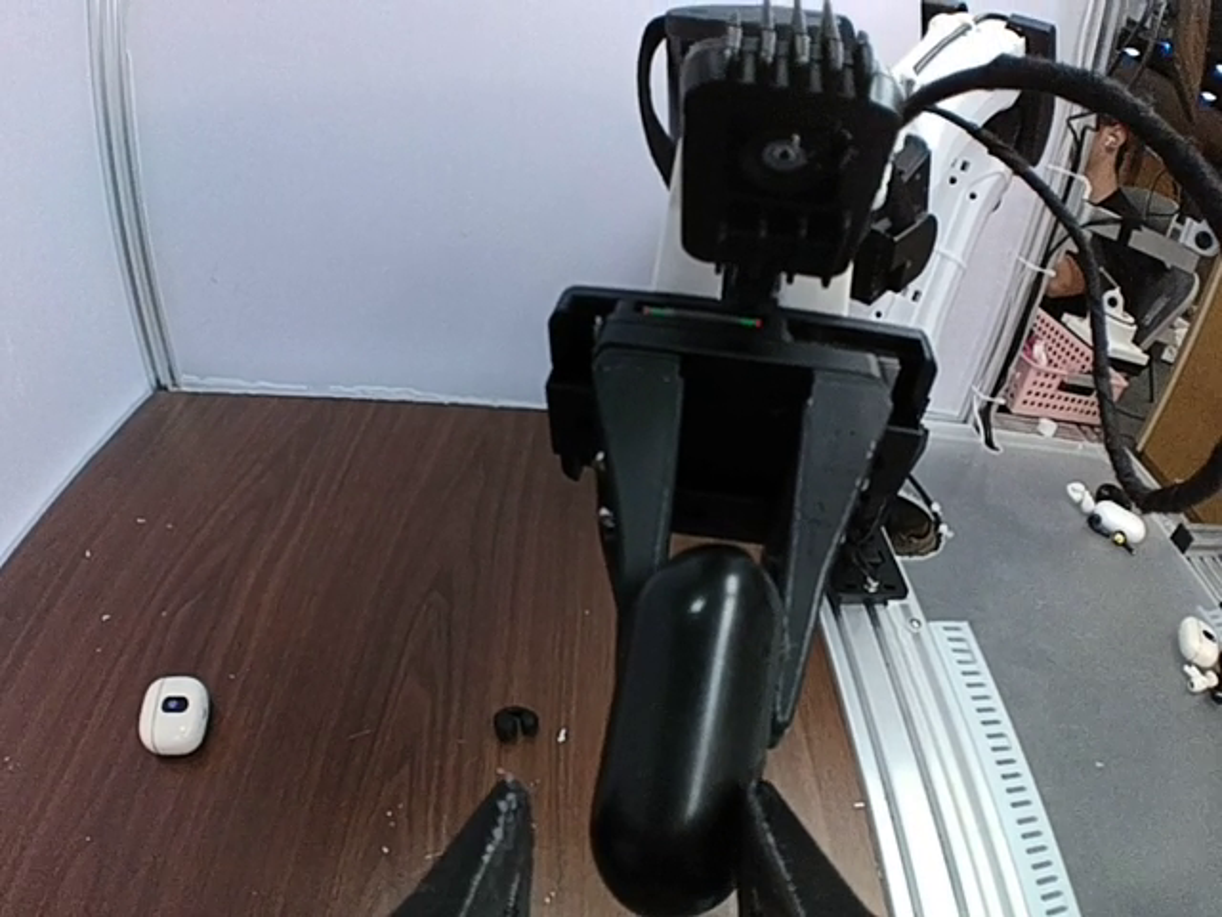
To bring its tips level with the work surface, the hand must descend 24.4 cm.
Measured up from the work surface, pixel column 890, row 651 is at 0.0 cm.
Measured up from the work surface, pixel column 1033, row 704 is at 0.0 cm.
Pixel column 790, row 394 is 27.3 cm above the work surface.
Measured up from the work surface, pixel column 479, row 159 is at 23.8 cm.
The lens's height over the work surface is 34.2 cm.
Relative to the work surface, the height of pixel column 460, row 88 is 30.9 cm.
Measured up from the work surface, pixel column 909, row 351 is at 28.3 cm.
